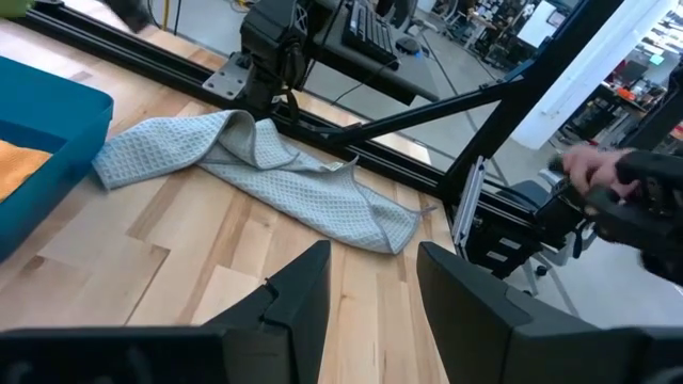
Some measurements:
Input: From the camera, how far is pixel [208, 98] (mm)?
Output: 528
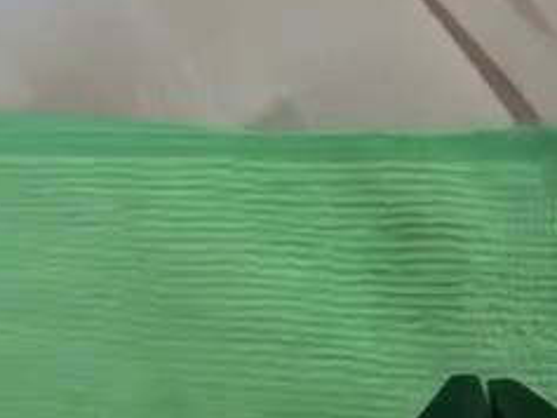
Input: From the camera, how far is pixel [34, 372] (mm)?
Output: 160
